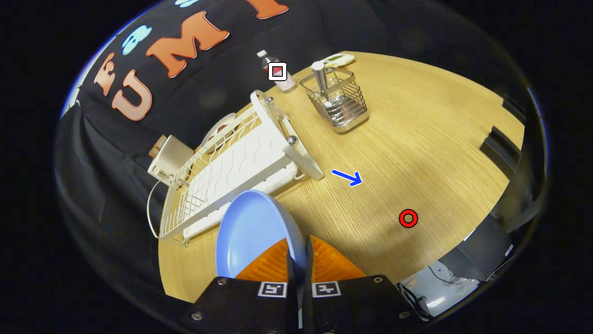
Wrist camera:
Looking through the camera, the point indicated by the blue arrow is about 7.7 inches away.
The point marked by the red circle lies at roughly 5.3 inches from the camera.
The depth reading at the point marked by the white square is 16.0 inches.
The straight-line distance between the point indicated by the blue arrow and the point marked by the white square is 16.3 inches.
